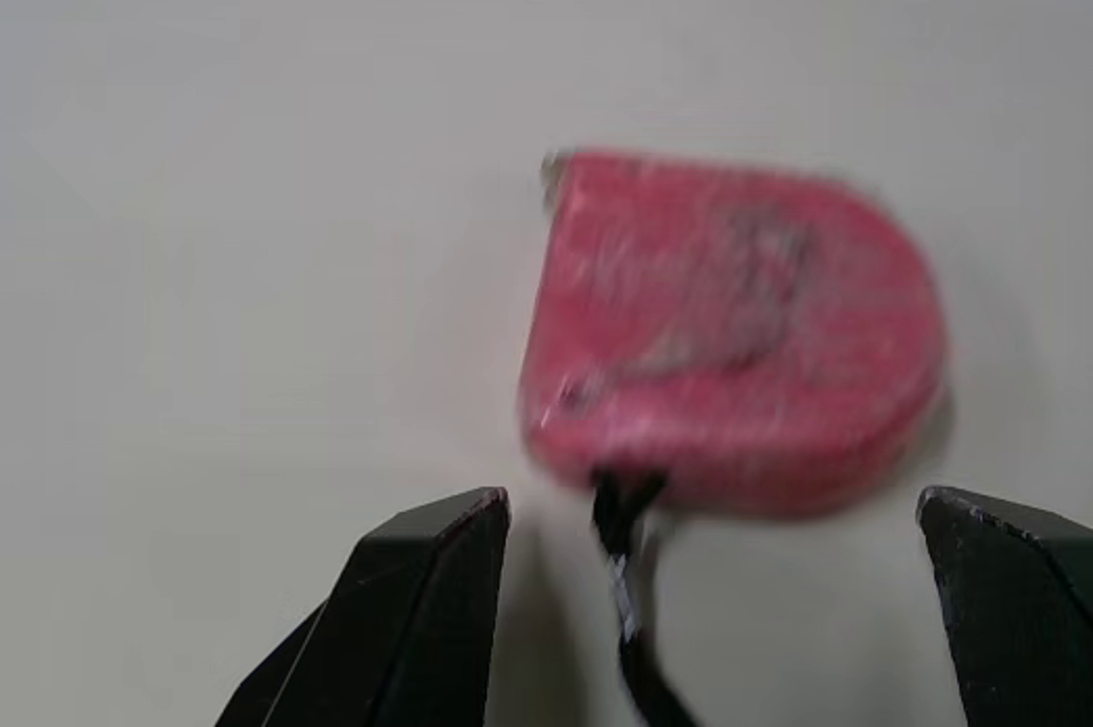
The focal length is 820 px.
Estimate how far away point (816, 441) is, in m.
0.108
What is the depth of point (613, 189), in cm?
13.0
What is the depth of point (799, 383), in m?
0.110
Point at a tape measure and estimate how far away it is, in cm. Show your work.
Position in the image: (738, 329)
Opposite edges: (533, 312), (942, 368)
Span in pixels = sqrt((942 - 533)^2 + (368 - 312)^2) = 413 px
True span: about 5.9 cm
Depth = focal length * true span / span in pixels = 820 * 5.9 / 413 = 11.7 cm
